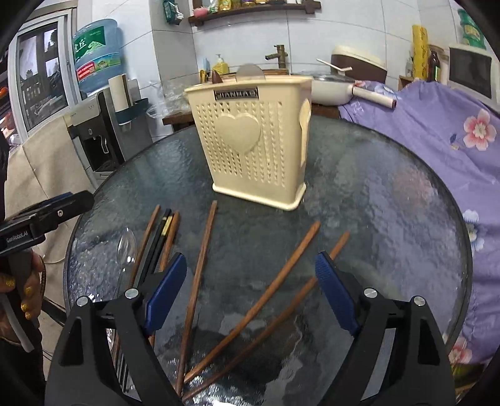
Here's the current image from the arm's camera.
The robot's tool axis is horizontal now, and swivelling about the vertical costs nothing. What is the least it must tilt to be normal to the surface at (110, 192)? 90°
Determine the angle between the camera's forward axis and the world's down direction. 50°
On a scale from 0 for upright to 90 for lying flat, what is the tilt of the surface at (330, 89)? 8°
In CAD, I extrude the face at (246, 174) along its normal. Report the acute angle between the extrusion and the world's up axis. 89°
